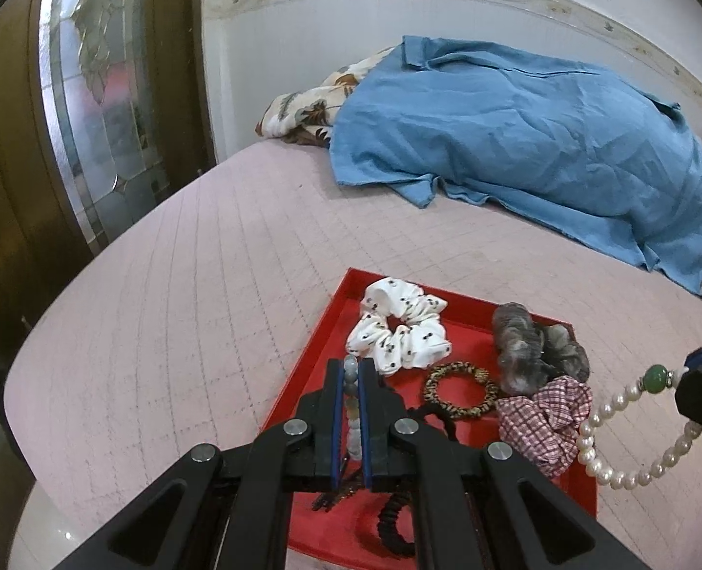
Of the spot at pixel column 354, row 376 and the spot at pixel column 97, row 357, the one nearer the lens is the spot at pixel column 354, row 376.
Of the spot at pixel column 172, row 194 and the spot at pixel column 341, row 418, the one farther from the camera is the spot at pixel column 172, row 194.
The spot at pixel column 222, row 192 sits 506 mm from the camera.
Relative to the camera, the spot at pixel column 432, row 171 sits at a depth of 515 mm.
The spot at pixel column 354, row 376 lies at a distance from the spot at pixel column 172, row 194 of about 1020 mm.
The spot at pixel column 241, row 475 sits 63 mm from the camera.
